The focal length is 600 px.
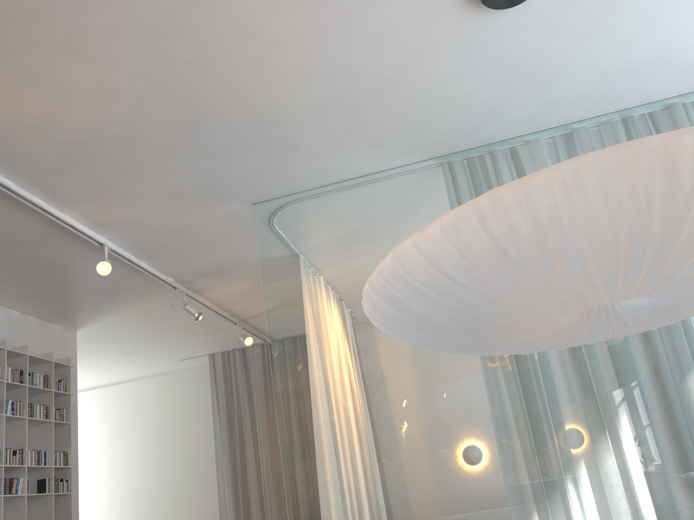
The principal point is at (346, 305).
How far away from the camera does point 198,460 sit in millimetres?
6683

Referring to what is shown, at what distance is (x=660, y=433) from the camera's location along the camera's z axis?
8.98 ft

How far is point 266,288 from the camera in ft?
11.1

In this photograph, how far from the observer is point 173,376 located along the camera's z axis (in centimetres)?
703

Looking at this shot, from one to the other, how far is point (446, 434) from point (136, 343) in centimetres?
387

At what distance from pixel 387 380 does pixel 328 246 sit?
834mm

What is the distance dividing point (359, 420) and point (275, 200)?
1.39 m

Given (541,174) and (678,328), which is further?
(678,328)

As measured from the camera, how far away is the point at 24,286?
4.19 metres

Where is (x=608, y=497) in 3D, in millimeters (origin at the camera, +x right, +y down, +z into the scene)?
(1183, 875, 2715)

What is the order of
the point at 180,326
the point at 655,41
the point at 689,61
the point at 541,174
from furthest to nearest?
1. the point at 180,326
2. the point at 689,61
3. the point at 655,41
4. the point at 541,174

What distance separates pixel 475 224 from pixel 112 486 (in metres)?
6.64

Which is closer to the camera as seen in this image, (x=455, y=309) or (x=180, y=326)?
(x=455, y=309)

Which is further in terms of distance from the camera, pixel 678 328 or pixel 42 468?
pixel 42 468

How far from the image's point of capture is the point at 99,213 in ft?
11.2

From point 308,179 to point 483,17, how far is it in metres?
1.33

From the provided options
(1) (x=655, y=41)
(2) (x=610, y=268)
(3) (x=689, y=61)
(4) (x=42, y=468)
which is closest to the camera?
(2) (x=610, y=268)

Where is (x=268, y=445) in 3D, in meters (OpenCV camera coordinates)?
(-0.82, 1.47, 6.23)

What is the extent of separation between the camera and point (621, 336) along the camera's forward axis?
2085 mm

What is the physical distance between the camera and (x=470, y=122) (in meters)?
3.09

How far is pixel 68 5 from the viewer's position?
205 centimetres

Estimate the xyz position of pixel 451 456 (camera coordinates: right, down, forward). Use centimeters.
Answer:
(51, 74, 292)

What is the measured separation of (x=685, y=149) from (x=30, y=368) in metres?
4.65
